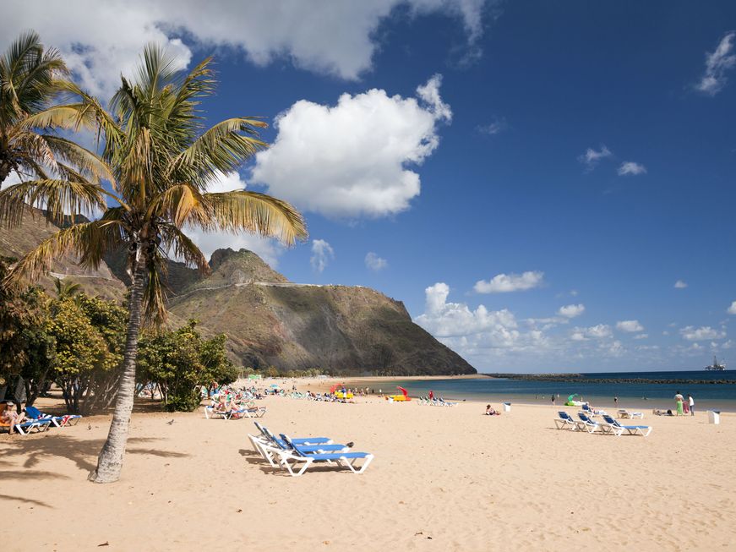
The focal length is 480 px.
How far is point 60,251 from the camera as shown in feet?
24.6

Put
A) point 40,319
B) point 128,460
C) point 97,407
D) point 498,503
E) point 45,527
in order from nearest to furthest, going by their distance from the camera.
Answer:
point 45,527
point 498,503
point 128,460
point 40,319
point 97,407

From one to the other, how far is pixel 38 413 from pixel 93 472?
7287 millimetres

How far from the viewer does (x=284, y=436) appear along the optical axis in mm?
9368

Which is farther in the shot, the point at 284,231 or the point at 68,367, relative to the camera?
the point at 68,367

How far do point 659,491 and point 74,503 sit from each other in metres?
8.71

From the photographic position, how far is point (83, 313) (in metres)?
16.8

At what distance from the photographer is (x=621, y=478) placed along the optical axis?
850 centimetres

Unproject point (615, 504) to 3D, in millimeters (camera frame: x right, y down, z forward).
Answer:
(3610, 3323, 6781)

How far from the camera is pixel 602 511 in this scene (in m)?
6.45

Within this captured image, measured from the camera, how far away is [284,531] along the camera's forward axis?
5640 millimetres

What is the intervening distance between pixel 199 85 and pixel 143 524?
6.96m

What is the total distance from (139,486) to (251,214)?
4639mm

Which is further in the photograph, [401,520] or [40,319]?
[40,319]

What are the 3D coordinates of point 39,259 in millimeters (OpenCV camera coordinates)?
(-4941, -254, 7356)

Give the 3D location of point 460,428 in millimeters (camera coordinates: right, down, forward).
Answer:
(3354, 5465, 16943)

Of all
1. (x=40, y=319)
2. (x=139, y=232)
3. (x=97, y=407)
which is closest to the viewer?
(x=139, y=232)

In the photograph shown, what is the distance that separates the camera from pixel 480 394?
203ft

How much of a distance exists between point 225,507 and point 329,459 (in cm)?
234

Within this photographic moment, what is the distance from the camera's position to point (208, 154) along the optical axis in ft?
27.7

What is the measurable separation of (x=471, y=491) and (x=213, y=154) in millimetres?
7108

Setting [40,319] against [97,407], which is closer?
[40,319]

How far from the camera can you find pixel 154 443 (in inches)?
467
